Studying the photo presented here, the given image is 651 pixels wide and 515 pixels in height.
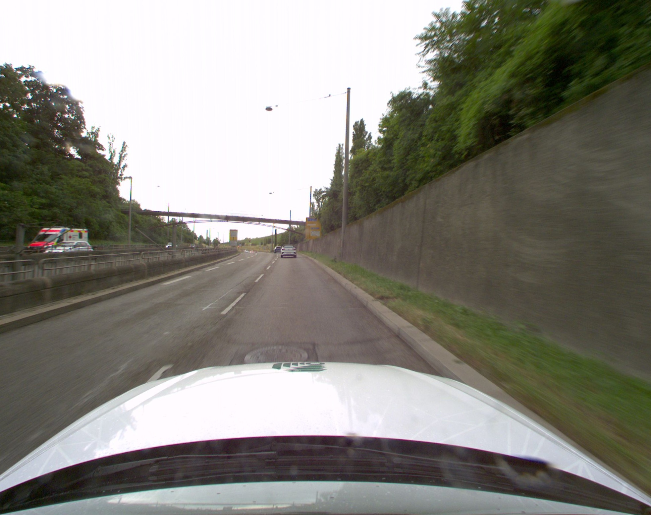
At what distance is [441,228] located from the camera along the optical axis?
7.64 m

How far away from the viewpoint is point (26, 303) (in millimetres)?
6254

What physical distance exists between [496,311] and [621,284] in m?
2.00

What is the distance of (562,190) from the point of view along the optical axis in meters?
4.38

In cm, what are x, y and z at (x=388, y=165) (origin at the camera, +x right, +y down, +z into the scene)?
(308, -454, 1625)

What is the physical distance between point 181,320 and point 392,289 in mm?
5373

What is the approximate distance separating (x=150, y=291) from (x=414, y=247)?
816 centimetres

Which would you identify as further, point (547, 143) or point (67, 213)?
point (67, 213)

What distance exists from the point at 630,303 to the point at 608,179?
1.32 m

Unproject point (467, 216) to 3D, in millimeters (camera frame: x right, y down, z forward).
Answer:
(2744, -798, 6556)

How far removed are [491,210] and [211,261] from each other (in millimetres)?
21202

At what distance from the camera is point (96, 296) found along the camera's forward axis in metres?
7.99

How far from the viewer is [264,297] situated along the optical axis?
29.7ft

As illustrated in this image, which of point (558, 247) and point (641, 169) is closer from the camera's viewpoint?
point (641, 169)

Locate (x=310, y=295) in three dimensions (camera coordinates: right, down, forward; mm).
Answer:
(-461, 1078, 9279)

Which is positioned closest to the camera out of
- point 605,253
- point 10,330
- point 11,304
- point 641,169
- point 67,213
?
point 641,169

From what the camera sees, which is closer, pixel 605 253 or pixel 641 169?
pixel 641 169

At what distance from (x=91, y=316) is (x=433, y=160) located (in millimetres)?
10544

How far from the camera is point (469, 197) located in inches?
258

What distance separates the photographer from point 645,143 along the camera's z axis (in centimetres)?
340

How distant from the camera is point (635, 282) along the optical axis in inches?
134

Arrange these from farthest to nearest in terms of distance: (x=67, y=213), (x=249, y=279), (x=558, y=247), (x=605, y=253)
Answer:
(x=67, y=213) → (x=249, y=279) → (x=558, y=247) → (x=605, y=253)

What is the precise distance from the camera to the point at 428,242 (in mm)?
8334
